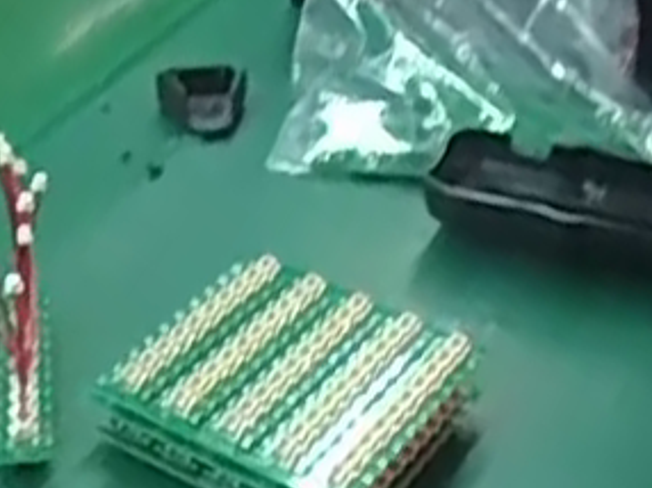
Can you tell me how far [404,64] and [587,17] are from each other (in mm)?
80

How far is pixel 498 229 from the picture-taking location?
1.716ft

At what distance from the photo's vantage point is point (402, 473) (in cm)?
40.6

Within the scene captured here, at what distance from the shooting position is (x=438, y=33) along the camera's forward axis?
1.988 feet

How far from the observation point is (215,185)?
56.9 cm

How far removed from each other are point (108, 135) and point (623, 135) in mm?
214

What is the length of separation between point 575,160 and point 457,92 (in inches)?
2.43

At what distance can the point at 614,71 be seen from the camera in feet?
1.892

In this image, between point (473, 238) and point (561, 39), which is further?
point (561, 39)

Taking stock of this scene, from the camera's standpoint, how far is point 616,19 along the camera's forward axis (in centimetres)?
59.1

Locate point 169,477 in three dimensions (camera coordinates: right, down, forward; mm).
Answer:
(-46, 69, 422)

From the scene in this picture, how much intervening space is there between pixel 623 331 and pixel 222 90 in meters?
0.214

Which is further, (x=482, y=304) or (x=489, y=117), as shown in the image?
(x=489, y=117)

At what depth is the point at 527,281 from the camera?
516 millimetres

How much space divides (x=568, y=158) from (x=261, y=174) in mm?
125

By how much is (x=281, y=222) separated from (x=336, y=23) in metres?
0.112

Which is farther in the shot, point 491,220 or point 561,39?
point 561,39

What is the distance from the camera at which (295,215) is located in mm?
558

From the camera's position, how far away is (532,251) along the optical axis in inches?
20.38

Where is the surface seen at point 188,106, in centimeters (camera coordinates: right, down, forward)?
(-5.8, -5.8, 59.8)

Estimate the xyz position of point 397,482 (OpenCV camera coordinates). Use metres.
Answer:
(0.021, 0.068, 0.405)
